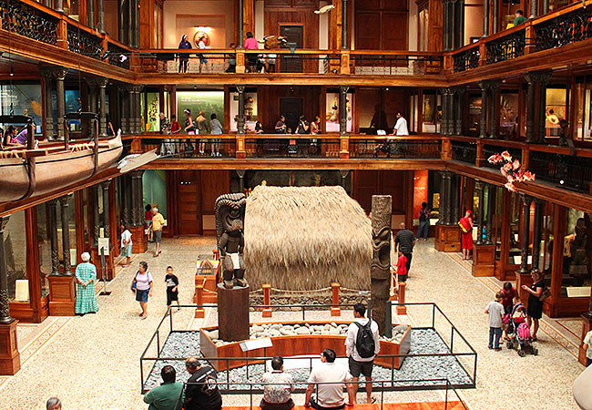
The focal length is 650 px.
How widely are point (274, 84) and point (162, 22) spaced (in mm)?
5956

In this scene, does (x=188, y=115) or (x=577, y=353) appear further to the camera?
(x=188, y=115)

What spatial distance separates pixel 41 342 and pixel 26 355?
77cm

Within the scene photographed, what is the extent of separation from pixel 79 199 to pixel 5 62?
497 centimetres

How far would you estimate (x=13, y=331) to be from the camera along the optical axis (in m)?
12.1

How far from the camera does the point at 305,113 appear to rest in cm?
2577

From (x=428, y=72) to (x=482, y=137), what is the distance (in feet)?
15.2

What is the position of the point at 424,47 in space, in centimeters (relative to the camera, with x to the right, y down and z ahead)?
(485, -592, 2452)

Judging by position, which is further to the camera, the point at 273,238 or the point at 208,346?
the point at 273,238

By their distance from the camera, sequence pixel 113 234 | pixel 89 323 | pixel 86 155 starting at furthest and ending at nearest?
1. pixel 113 234
2. pixel 89 323
3. pixel 86 155

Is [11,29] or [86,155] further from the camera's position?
[11,29]

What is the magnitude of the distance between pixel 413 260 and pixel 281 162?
561 cm

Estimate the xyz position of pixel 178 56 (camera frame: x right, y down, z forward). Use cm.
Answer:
(-407, -510, 2245)

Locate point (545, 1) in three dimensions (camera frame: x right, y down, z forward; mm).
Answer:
(5870, -4797, 15344)

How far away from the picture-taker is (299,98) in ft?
84.2

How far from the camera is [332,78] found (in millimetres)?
22297

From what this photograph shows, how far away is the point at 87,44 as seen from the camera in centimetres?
1700

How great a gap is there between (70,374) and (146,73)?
41.4 ft

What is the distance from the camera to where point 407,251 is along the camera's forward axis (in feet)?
58.1

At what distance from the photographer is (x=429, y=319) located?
14.8 m

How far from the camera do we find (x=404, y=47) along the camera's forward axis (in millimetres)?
25719

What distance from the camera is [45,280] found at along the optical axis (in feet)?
51.0

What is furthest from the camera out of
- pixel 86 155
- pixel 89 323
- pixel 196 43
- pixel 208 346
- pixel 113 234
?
pixel 196 43
